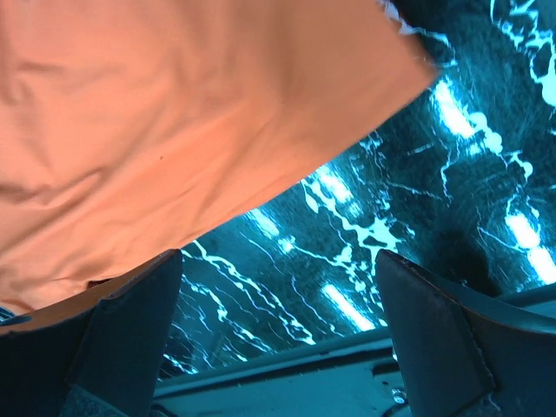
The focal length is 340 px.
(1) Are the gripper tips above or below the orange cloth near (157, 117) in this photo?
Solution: below
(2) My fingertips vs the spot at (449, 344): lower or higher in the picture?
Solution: higher
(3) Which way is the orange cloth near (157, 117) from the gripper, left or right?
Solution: left
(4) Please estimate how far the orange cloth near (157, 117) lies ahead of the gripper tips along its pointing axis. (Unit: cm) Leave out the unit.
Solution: 11.5
